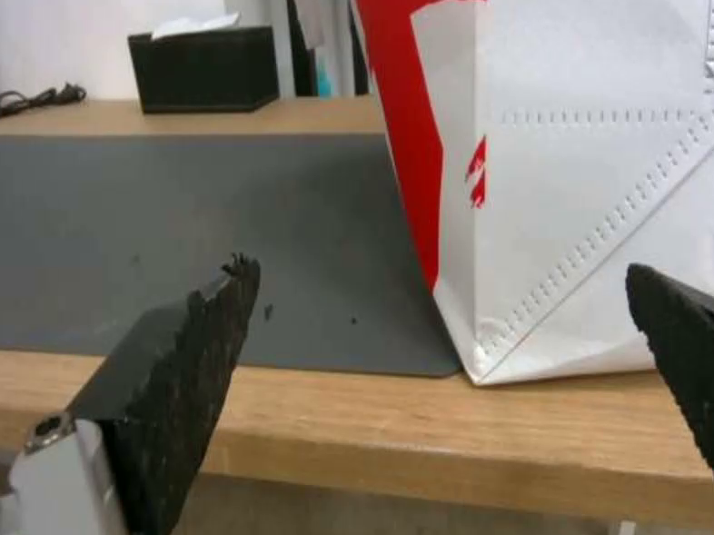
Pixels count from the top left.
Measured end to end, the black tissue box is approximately 22.6 cm.
